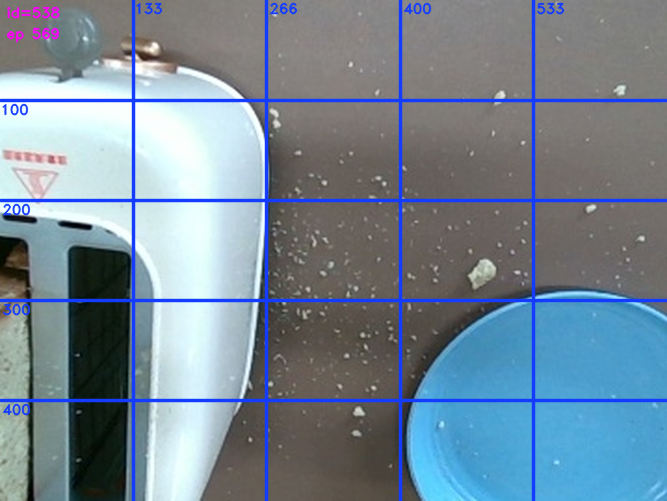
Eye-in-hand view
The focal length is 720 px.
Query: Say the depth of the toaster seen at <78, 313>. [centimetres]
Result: Approximately 29.9 centimetres
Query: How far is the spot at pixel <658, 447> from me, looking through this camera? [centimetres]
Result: Approximately 46.3 centimetres
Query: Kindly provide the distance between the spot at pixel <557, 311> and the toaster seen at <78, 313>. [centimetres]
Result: Approximately 28.0 centimetres
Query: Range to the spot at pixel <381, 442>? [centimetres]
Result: Approximately 47.9 centimetres
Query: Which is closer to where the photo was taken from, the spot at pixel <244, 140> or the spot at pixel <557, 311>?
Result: The spot at pixel <244, 140>
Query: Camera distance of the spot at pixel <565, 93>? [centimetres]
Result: Approximately 41.5 centimetres
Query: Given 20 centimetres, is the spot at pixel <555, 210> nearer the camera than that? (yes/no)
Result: No
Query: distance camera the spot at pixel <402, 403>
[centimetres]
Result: Approximately 47.1 centimetres
